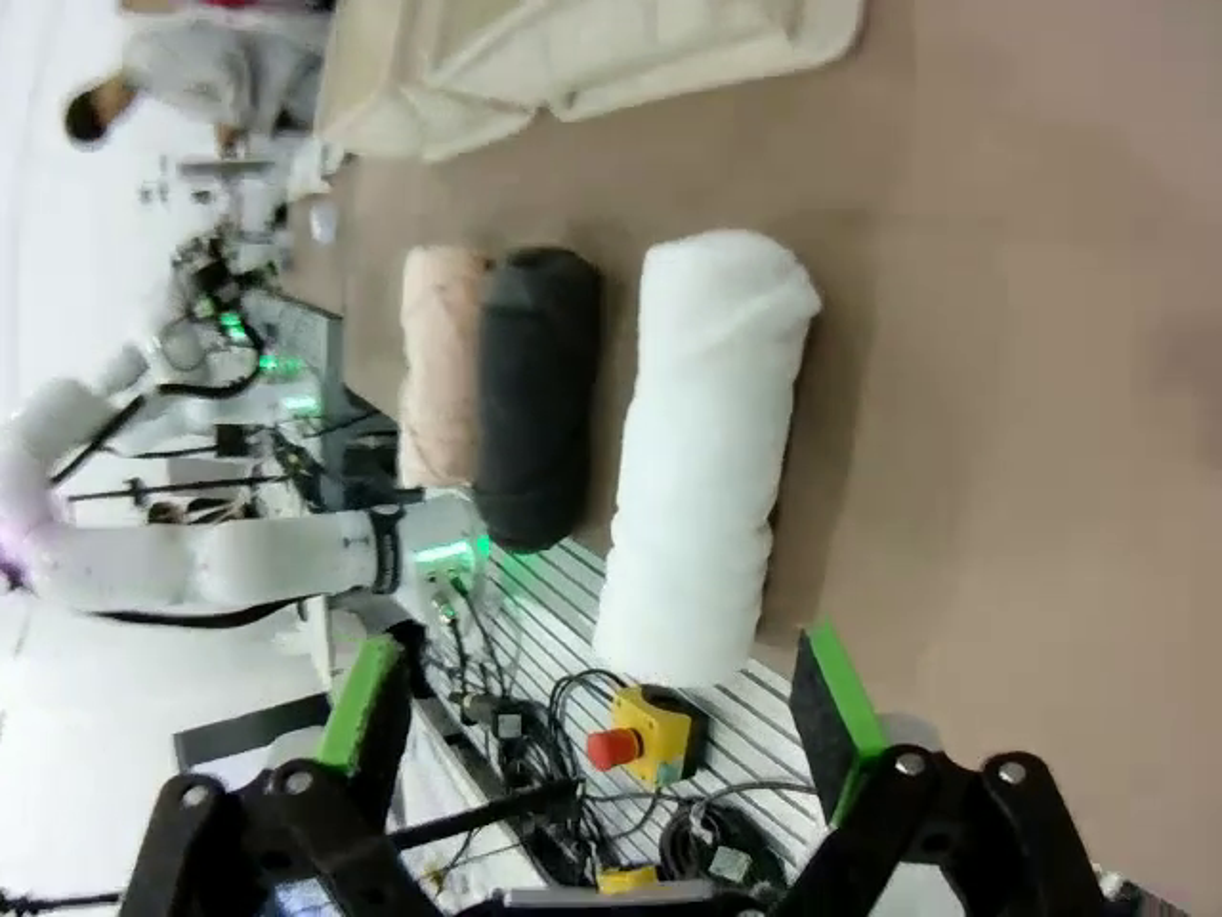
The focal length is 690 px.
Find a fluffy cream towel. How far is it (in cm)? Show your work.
Position in the image: (443, 276)
Endpoints: (432, 486), (447, 247)
Size in pixels = sqrt((447 - 432)**2 + (486 - 247)**2) = 239 px
Physical size ~ 20.9 cm
Distance = focal length * physical size / size in pixels = 690 * 20.9 / 239 = 60.3 cm
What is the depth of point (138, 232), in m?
3.677
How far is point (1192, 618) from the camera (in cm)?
18.5
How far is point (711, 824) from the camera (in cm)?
58.9
